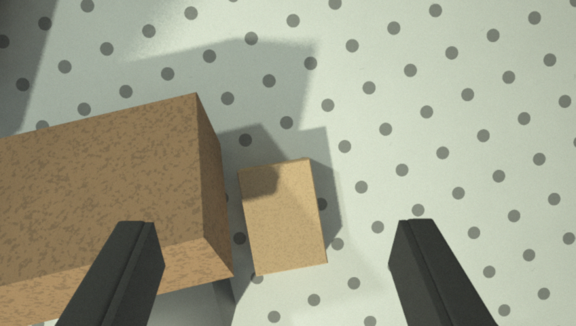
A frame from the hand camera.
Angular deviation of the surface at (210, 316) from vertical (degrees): 90
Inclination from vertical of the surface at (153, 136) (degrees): 50
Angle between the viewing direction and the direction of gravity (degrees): 4
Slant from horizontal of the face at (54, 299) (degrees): 50
